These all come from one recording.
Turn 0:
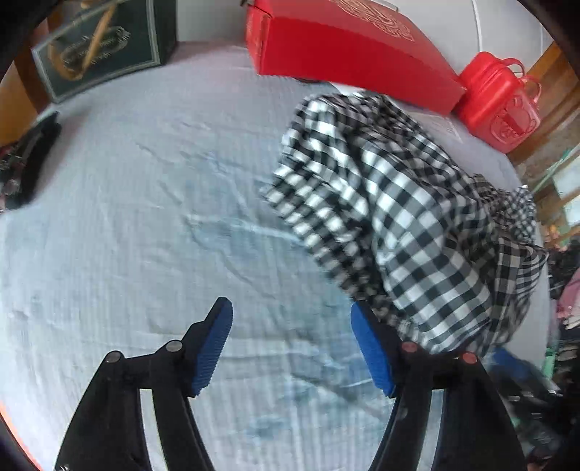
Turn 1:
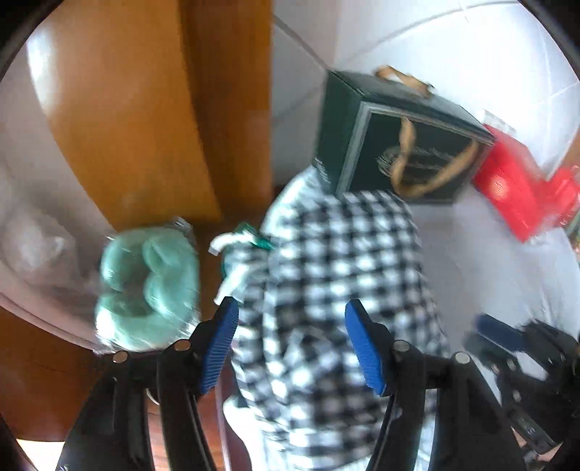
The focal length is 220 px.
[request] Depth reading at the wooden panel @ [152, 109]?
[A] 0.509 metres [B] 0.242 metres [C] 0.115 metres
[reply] B
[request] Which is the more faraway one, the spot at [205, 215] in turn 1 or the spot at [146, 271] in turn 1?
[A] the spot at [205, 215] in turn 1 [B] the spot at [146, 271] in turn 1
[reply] A
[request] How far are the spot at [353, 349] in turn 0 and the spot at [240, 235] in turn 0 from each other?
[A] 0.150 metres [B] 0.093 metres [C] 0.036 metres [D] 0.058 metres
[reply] A
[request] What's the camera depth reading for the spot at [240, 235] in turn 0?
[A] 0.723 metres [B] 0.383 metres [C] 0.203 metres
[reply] C
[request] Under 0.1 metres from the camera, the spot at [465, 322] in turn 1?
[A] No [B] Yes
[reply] A
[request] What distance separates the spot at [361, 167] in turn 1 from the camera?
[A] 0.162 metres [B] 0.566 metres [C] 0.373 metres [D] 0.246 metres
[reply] D
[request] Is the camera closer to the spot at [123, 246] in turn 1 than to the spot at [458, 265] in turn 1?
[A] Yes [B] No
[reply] B
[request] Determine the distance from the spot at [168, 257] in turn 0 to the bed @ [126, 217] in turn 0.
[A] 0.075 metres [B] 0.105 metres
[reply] A
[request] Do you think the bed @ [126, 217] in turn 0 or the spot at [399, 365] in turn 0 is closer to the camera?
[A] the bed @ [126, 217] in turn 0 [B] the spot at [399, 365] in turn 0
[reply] B
